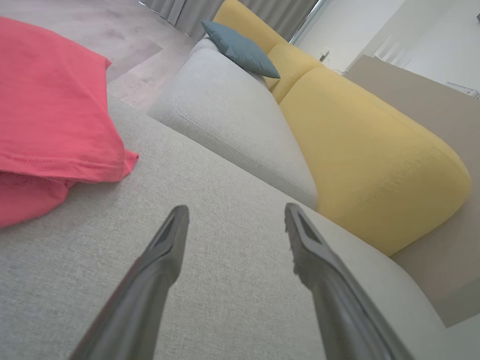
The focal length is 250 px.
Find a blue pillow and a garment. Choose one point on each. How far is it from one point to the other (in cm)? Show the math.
Blue pillow: at (240, 47), depth ~ 155.2 cm
Garment: at (15, 99), depth ~ 18.8 cm
Gap in the image plane ~ 87.3 cm
Depth gap = 155.2 - 18.8 = 136.4 cm
Total distance = sqrt(gap in the image plane**2 + depth gap**2) = sqrt(87.3**2 + 136.4**2) = 161.9 cm
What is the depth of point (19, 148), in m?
0.170
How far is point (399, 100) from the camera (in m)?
1.192
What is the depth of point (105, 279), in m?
0.193
